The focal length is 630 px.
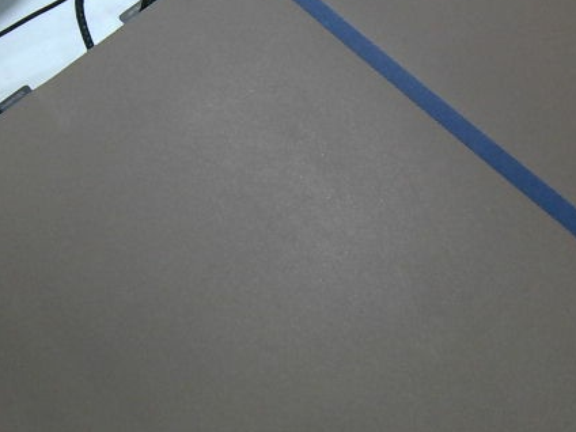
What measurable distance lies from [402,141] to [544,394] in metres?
0.127

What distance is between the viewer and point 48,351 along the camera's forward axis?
0.922 ft

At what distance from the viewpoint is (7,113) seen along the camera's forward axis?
1.150 feet

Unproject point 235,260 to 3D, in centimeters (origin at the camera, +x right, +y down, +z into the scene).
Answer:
(-2.3, 2.0, 28.1)

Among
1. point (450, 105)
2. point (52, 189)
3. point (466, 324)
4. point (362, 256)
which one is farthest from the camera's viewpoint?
point (52, 189)

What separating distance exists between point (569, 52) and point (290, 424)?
0.213m

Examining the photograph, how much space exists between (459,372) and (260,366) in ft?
0.263

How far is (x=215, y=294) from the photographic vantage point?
10.86 inches

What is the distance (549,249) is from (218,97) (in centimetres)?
17.7

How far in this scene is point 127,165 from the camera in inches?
12.52

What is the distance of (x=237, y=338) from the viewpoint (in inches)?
10.40

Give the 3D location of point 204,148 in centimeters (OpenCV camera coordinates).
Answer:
(-4.0, -3.3, 31.2)

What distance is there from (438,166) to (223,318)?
11.6cm

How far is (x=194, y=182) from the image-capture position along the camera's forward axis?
0.999ft

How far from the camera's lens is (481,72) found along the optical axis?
29.7 cm

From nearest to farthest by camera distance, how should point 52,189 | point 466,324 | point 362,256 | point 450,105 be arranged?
point 466,324, point 362,256, point 450,105, point 52,189

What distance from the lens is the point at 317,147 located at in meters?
0.299

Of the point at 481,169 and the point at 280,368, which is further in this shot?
the point at 481,169

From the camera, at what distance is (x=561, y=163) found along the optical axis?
267 mm

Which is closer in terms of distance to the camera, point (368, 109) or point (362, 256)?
point (362, 256)

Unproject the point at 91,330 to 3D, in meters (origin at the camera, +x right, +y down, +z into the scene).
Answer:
(-0.085, 0.050, 0.281)

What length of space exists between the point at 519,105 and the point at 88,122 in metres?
0.215

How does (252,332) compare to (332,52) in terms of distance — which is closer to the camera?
(252,332)
